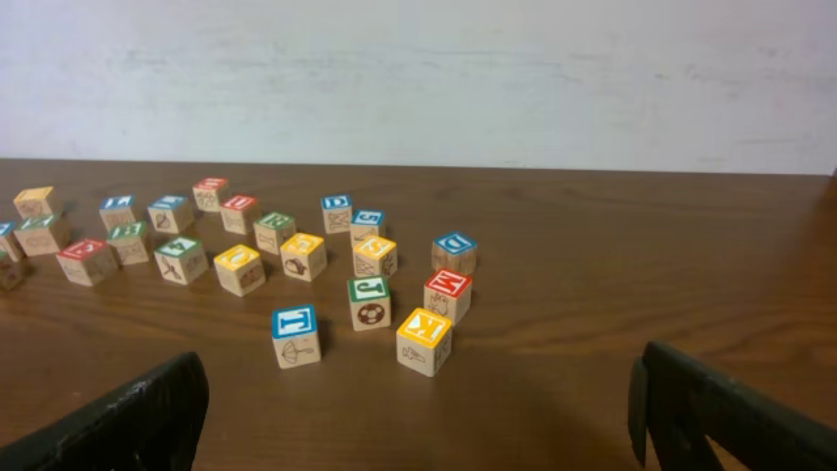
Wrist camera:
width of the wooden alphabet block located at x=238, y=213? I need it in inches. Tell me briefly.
Around 1.5 in across.
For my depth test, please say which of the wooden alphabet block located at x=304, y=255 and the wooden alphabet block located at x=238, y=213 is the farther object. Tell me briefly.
the wooden alphabet block located at x=238, y=213
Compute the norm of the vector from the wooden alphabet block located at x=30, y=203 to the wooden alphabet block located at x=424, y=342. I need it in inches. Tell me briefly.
Close to 18.8 in.
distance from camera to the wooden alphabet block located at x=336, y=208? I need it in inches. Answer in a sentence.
I'd say 17.5 in.
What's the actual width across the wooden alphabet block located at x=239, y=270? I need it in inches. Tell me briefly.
1.5 in or so.
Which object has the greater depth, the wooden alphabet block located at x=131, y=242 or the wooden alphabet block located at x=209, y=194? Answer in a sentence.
I'd go with the wooden alphabet block located at x=209, y=194.
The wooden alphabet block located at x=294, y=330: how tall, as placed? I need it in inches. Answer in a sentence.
It stands 1.2 in high.
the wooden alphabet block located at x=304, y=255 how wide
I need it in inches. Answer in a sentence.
I'd say 1.6 in.
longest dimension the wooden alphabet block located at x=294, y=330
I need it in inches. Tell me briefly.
Estimated 1.6 in.
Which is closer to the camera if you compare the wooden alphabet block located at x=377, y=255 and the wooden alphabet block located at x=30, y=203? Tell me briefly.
The wooden alphabet block located at x=377, y=255.
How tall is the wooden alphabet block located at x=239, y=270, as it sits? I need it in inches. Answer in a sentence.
It stands 1.2 in high.
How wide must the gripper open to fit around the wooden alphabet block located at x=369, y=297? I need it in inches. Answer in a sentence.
My estimate is 1.2 in.
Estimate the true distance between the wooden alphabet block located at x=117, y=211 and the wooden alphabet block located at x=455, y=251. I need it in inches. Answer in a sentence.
That's roughly 14.2 in.
